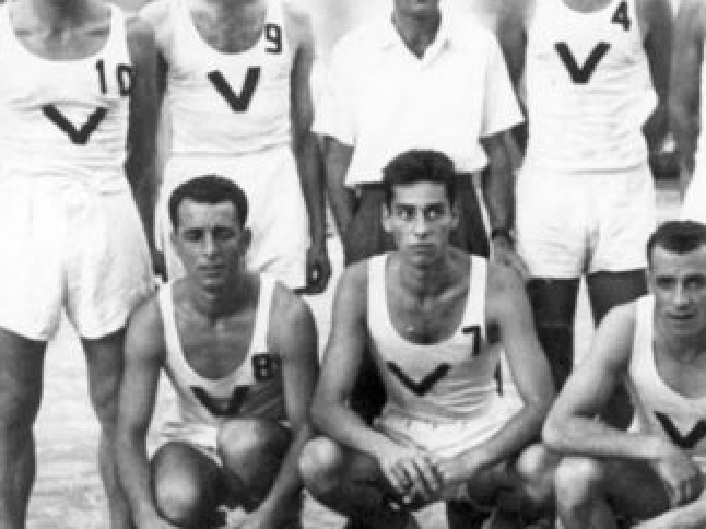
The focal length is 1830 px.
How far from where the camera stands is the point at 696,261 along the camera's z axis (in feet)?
15.8

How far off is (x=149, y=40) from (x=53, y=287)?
80 centimetres

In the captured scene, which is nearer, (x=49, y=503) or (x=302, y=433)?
(x=302, y=433)

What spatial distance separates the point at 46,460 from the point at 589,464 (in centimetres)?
291

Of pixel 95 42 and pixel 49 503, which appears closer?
pixel 95 42

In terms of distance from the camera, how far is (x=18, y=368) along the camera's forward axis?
5.20 m

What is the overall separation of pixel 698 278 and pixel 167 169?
172 centimetres

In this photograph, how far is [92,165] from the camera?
17.2ft

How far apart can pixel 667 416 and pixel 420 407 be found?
2.36 ft

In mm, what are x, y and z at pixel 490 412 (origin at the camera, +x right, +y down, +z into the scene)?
(399, 428, 5326)

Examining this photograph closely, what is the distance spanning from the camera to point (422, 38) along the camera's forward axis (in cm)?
553

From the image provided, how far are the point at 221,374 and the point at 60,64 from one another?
1001 millimetres

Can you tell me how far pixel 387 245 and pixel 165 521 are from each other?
1.13 m

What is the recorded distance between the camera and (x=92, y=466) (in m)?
7.04

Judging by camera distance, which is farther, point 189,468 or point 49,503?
point 49,503

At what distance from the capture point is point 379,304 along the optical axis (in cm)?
525

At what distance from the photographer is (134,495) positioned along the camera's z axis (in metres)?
5.07

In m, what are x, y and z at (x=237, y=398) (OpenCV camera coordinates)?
(-0.34, 0.39, 5.31)

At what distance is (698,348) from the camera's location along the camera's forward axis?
501 cm

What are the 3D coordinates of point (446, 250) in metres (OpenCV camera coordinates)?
(0.27, -0.04, 5.21)

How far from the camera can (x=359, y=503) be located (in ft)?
17.1
